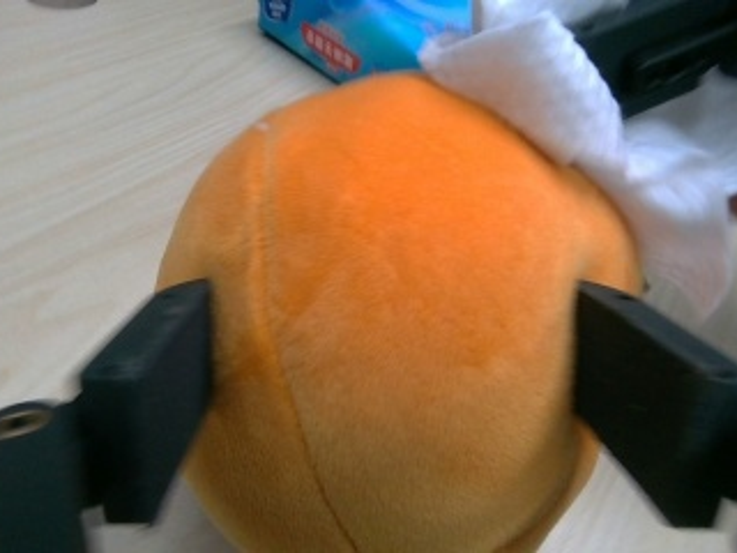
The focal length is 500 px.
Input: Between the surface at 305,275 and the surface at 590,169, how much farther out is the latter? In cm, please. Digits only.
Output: 3
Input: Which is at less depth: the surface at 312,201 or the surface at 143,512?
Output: surface at 143,512
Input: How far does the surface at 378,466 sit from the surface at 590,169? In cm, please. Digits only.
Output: 7
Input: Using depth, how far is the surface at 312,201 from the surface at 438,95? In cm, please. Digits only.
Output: 4
